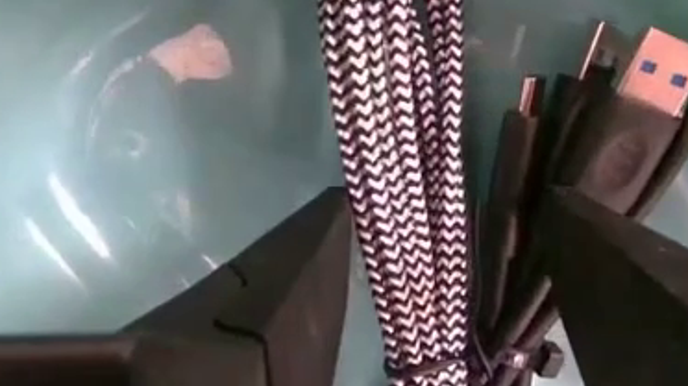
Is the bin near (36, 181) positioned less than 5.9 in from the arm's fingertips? Yes
